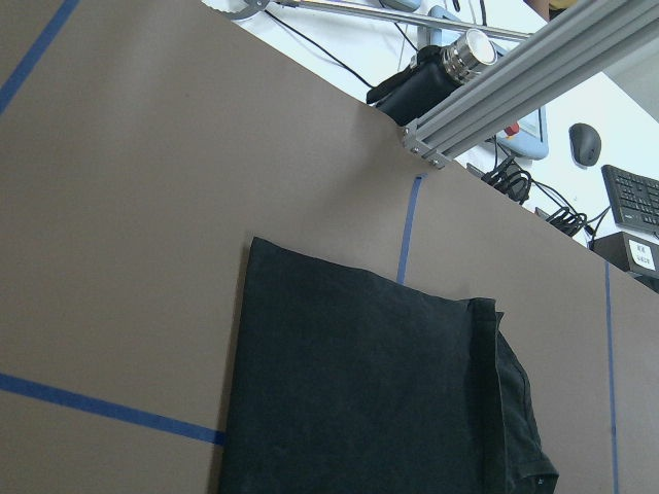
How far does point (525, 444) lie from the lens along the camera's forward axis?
55.2cm

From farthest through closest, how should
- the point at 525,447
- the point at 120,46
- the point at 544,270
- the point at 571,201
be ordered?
the point at 571,201 → the point at 544,270 → the point at 525,447 → the point at 120,46

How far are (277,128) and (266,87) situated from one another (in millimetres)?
47

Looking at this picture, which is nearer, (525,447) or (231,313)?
(231,313)

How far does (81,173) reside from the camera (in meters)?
0.383

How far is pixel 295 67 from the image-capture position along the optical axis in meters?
0.538

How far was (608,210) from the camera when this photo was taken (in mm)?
1034

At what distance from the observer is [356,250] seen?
510 millimetres

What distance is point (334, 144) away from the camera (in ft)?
1.760

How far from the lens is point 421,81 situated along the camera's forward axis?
0.566 m

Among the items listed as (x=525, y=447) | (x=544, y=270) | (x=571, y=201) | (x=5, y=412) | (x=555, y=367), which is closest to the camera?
(x=5, y=412)

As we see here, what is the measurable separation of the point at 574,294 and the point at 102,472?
64.2cm

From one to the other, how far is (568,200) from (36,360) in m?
0.965

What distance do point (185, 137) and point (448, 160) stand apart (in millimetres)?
318

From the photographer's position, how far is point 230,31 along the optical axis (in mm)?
504

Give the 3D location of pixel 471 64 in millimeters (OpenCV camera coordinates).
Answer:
(156, -205, 529)

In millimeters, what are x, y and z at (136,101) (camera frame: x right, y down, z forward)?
(-172, -132, 426)

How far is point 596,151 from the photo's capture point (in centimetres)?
105.0

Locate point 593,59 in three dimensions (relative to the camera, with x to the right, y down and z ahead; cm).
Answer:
(23.9, -17.3, 43.3)

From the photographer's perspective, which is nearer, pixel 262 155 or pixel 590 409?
pixel 262 155

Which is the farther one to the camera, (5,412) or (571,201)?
(571,201)

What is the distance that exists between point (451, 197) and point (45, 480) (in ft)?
1.669

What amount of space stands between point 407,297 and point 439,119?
20.5 cm
